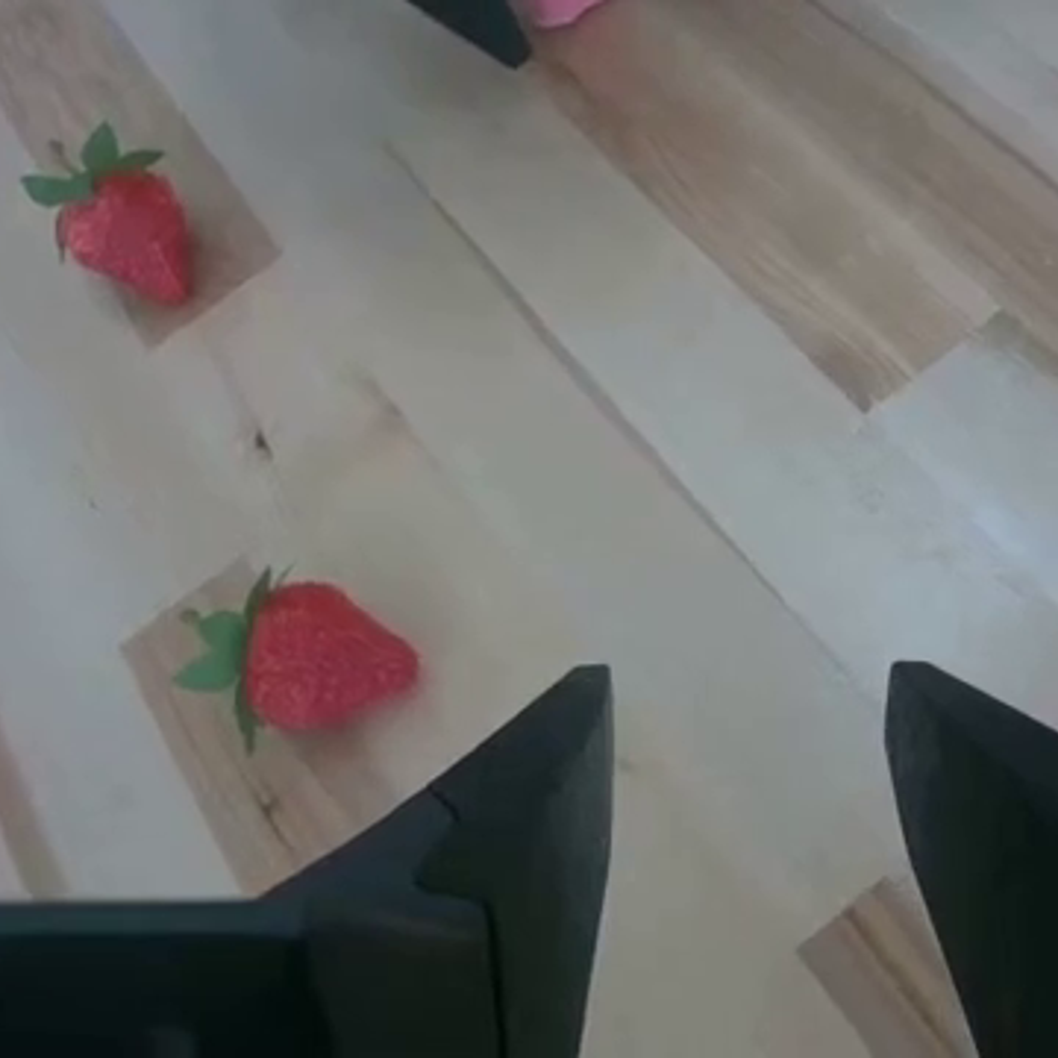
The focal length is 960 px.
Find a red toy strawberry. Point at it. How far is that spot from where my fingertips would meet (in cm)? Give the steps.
Where the fingertips would meet: pixel (758, 699), depth ≈ 10.9 cm
Red toy strawberry: pixel (124, 239), depth ≈ 25.5 cm
Ahead = object depth − fingertip depth = 25.5 − 10.9 = 14.6 cm
Right of the fingertips ≈ -15.6 cm
Down from the fingertips ≈ -9.8 cm
Distance = √(ahead² + right² + down²) = √(14.6² + (-15.6)² + (-9.8)²) = 23.5 cm
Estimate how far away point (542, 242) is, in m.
0.26
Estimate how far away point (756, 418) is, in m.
0.23
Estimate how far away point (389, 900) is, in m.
0.06
